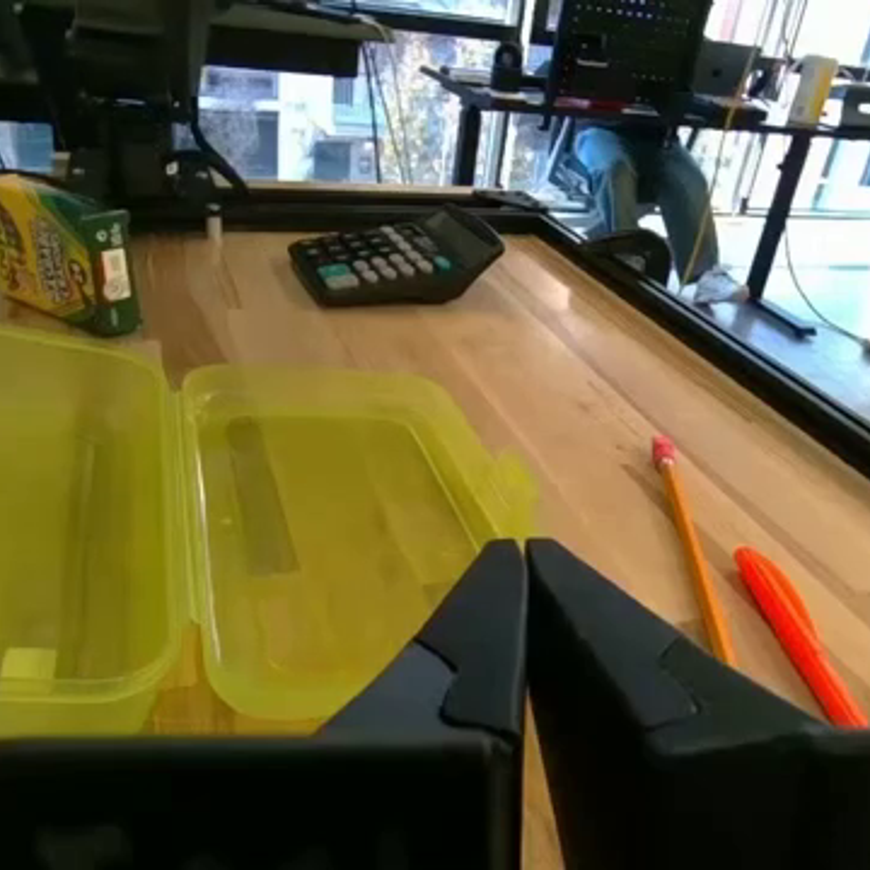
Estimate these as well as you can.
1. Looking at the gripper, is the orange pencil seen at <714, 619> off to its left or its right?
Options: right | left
right
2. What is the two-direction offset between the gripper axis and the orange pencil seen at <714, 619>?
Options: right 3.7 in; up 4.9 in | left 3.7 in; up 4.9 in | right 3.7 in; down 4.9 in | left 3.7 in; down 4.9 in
right 3.7 in; down 4.9 in
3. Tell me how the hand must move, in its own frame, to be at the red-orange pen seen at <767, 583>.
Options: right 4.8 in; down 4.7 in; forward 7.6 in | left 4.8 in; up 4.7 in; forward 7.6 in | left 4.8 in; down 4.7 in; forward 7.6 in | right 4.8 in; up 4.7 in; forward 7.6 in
right 4.8 in; down 4.7 in; forward 7.6 in
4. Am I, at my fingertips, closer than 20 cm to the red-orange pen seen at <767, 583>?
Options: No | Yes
No
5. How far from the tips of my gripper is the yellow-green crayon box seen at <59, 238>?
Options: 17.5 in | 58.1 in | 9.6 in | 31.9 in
17.5 in
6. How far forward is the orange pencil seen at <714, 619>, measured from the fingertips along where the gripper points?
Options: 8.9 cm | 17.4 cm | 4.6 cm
17.4 cm
